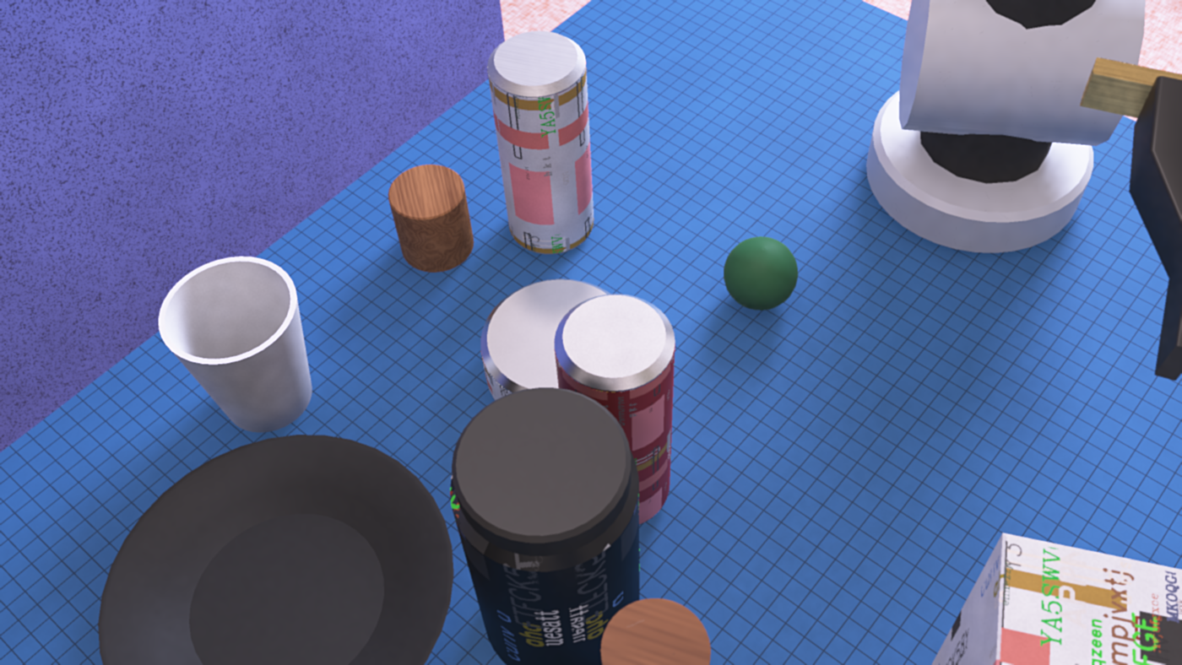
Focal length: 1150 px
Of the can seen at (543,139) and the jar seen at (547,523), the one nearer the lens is the jar.
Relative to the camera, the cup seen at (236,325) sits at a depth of 63.5 centimetres.
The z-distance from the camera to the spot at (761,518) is 59.2 centimetres.
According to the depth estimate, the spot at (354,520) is 59.4 centimetres from the camera.
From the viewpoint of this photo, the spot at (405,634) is 54.7 centimetres away.
